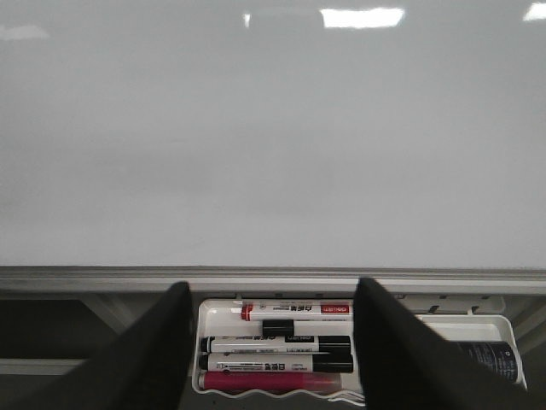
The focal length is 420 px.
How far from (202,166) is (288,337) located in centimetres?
22.1

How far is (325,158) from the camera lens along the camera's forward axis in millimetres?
250

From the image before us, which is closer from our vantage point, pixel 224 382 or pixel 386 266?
pixel 386 266

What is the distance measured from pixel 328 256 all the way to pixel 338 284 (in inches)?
0.82

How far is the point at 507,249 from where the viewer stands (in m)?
0.273

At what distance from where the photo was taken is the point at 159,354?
8.4cm

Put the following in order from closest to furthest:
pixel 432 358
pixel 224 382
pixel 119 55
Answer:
pixel 432 358 → pixel 119 55 → pixel 224 382

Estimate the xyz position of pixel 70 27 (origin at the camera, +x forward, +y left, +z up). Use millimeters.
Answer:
(225, 110, 90)

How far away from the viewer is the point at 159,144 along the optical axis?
0.825 ft

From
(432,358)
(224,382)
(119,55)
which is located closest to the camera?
(432,358)

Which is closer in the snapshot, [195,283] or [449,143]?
[449,143]

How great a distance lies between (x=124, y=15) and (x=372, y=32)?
0.423 ft

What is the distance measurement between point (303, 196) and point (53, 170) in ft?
0.514

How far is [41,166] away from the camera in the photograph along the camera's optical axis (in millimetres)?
262

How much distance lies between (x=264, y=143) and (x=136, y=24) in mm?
93

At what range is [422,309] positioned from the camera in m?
0.433

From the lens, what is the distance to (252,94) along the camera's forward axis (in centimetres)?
23.5

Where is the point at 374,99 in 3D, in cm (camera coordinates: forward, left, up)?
(23.3, -5.5, 5.4)

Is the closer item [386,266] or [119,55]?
[119,55]

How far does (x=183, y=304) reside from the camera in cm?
10.0

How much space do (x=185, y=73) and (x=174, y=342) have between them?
0.568ft

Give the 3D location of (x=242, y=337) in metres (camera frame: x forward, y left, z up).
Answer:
(0.408, 0.033, -0.138)

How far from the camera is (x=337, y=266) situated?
28.4cm
